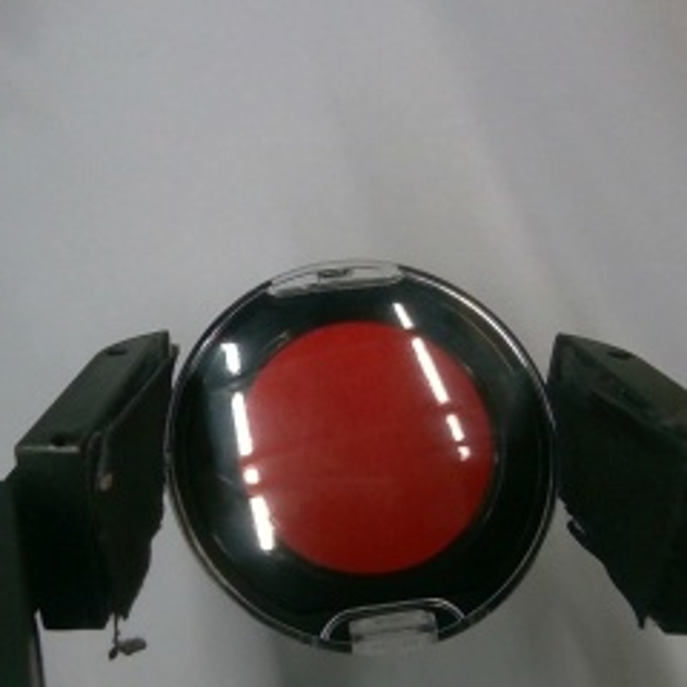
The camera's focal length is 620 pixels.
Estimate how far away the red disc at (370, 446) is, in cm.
8.2
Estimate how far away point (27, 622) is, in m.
0.050
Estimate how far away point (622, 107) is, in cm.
21.5
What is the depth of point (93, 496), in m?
0.066
